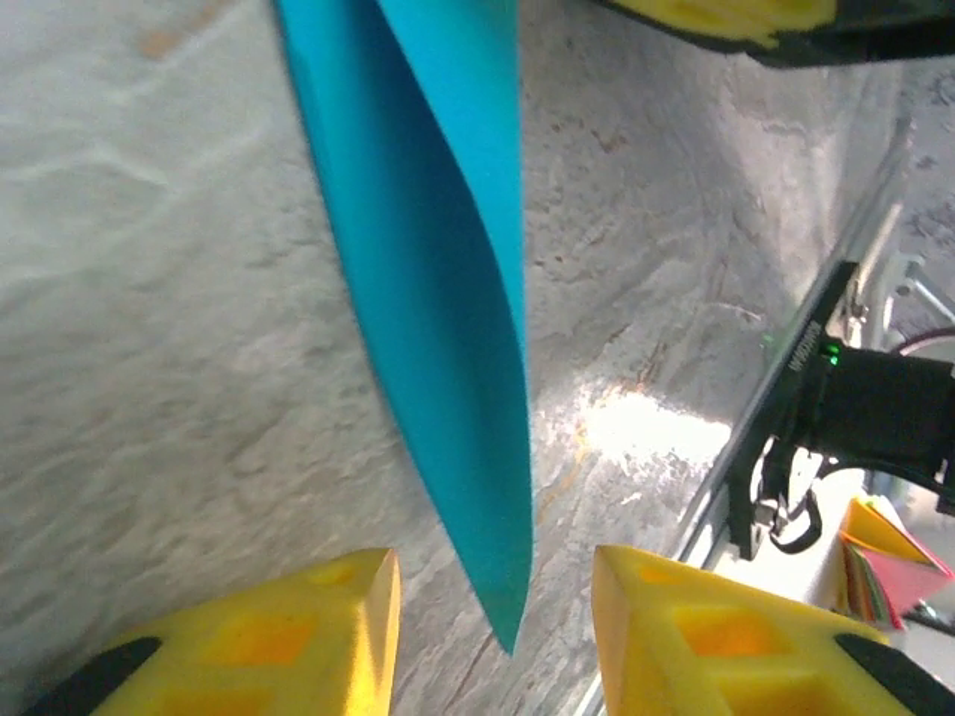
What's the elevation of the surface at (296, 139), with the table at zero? 0 mm
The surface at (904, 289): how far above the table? 25 mm
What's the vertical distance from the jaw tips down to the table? 20 mm
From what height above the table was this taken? 71 mm
